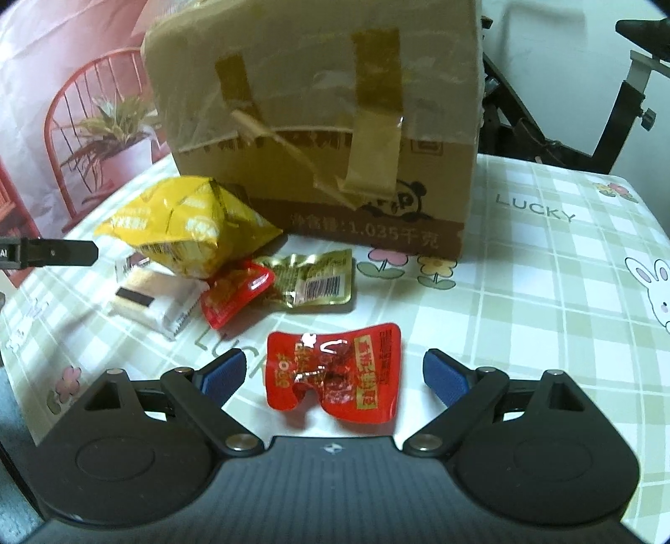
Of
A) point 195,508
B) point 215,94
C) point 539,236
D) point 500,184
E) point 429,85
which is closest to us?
point 195,508

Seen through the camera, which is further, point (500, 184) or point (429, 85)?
point (500, 184)

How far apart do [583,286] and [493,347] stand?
10.1cm

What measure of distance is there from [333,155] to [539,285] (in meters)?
0.18

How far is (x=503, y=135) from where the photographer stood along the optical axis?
0.77m

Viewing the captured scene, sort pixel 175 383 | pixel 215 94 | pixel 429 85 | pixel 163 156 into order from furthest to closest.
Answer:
1. pixel 163 156
2. pixel 215 94
3. pixel 429 85
4. pixel 175 383

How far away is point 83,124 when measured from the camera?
478 mm

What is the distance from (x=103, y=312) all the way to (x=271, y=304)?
0.623 feet

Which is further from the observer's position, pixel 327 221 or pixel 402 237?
pixel 327 221

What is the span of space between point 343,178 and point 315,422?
0.16 m

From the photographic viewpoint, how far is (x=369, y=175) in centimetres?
16.2

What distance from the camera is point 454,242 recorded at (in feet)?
0.70

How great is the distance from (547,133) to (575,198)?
2.718ft

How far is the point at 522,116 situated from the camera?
2.167 feet

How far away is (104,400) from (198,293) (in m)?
0.18

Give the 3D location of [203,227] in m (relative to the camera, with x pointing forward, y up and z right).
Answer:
(0.177, 0.030, -0.078)

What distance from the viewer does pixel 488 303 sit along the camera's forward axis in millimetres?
191

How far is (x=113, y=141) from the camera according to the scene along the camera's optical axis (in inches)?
21.52

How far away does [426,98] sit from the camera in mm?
152

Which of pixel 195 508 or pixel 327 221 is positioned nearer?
pixel 195 508

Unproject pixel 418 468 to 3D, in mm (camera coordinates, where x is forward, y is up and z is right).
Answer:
(49, -36, 16)

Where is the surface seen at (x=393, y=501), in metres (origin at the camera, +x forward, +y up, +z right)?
(0.041, -0.037, 0.010)

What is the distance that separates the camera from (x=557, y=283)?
0.621 ft
